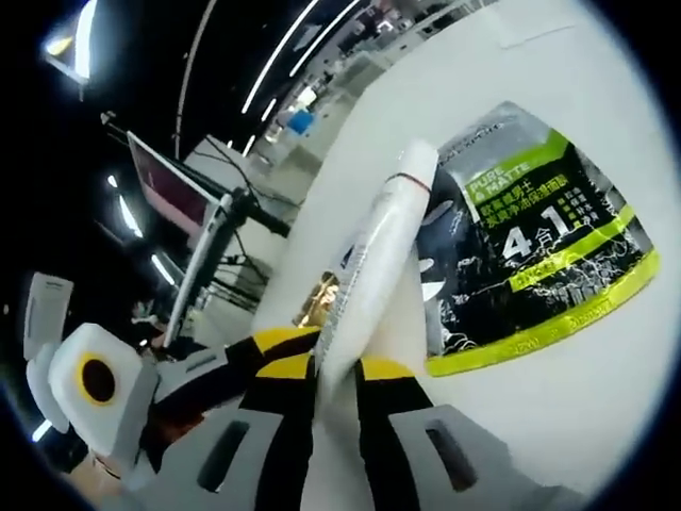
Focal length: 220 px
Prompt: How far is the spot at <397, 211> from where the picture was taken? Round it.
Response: 0.12 m.

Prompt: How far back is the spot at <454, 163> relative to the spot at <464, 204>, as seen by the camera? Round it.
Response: 0.02 m.

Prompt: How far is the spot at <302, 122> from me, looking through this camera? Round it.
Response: 2.42 m.

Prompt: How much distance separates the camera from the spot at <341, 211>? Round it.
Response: 0.26 m.

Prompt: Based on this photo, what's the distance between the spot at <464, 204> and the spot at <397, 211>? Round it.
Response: 0.04 m.

